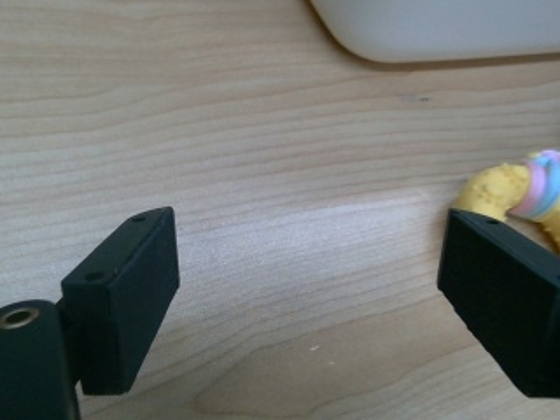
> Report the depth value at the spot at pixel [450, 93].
21.1 cm.
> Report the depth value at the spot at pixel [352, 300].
13.7 cm.
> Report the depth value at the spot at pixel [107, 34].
17.8 cm.
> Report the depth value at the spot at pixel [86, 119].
15.1 cm.
